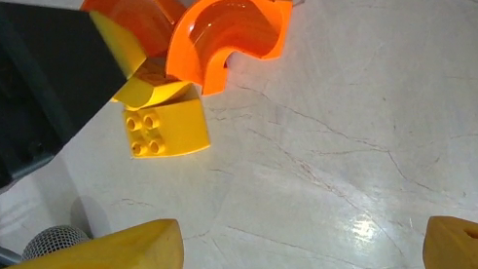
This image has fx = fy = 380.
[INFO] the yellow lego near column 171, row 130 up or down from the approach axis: Down.
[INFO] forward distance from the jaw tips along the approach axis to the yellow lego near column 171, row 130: 13.3 cm.
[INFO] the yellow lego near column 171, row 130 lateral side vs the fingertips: Left.
